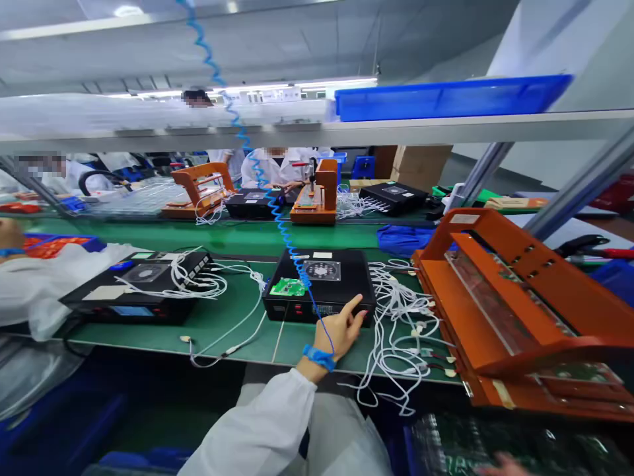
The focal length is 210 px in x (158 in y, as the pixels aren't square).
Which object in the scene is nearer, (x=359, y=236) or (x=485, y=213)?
(x=485, y=213)

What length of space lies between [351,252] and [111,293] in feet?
1.957

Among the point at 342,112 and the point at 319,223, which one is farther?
the point at 319,223

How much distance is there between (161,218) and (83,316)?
2.380 feet

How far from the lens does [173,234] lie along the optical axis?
3.704 feet

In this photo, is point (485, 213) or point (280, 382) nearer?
point (280, 382)

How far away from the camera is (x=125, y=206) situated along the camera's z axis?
1.074m

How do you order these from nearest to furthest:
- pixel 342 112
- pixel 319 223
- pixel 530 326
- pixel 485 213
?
pixel 530 326 < pixel 342 112 < pixel 485 213 < pixel 319 223

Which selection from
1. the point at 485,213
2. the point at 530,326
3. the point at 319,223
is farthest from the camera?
the point at 319,223

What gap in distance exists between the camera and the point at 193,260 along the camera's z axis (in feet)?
1.872

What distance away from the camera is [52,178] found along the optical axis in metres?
1.414

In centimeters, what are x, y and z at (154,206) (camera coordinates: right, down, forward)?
(-85.9, -21.8, 104.8)

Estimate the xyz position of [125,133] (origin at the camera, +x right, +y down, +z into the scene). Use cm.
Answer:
(-42.7, -30.8, 44.2)

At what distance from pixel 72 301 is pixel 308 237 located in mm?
861

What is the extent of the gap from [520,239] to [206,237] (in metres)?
1.283

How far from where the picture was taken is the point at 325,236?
1.057 m

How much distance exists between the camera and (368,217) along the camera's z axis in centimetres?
101.8

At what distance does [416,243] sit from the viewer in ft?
2.603

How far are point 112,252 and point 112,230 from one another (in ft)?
2.575

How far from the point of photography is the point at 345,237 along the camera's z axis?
3.385 feet

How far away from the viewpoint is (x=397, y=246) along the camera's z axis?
0.773 metres

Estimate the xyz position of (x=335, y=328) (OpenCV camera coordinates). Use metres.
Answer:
(0.033, 0.215, 0.367)

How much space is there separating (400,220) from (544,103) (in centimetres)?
66.0
